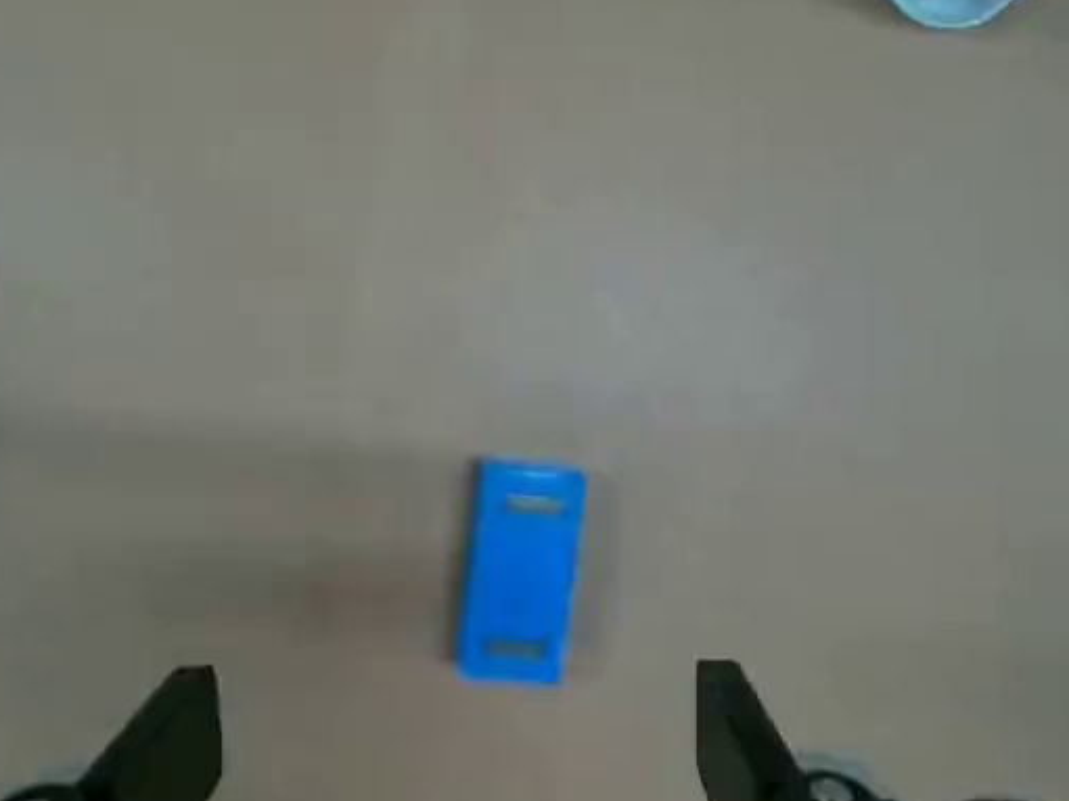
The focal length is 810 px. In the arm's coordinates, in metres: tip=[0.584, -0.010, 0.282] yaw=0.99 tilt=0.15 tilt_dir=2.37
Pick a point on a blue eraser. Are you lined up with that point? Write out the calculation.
Blue eraser: pixel (528, 505)
Where the gripper would land: (480, 511)
Error right in the picture ≈ 0.024 m
Error up in the picture ≈ 0.002 m
Picture right, in the arm's axes = (cos(yaw), sin(yaw)) = (cos(0.99), sin(0.99)) = (0.549, 0.836)
Picture up, in the arm's axes = (-sin(yaw), cos(yaw)) = (-0.836, 0.549)
Move = error right × picture right + error up × picture up = 0.024 × (0.549, 0.836) + 0.002 × (-0.836, 0.549) = (0.012, 0.021) m
New position = tip + move = (0.584, -0.010) + (0.012, 0.021) = (0.596, 0.011) m
Distance to move = √(0.012² + 0.021²) = 0.024 m
Lined up (within 0.02 m)? 0.024 ≥ 0.02, so no
